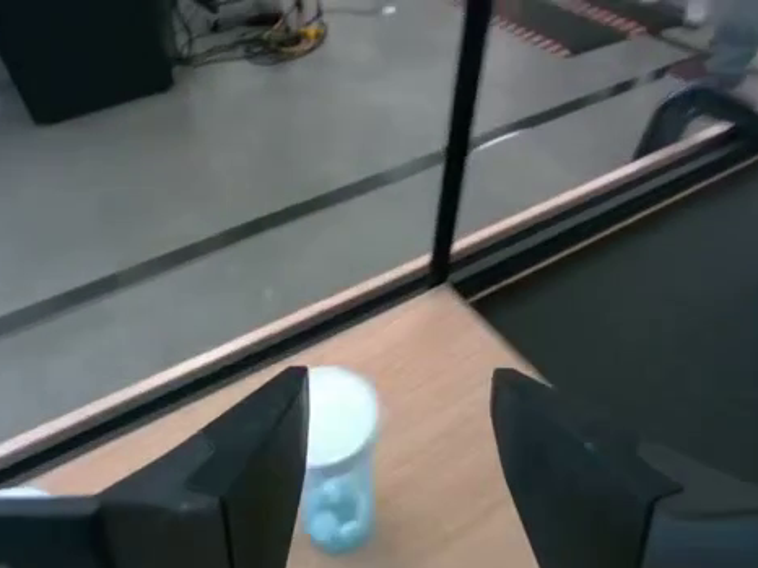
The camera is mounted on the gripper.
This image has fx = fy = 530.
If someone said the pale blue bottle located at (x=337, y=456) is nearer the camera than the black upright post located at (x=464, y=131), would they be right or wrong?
right
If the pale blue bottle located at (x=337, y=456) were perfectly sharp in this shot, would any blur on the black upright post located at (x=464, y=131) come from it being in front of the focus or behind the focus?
behind the focus
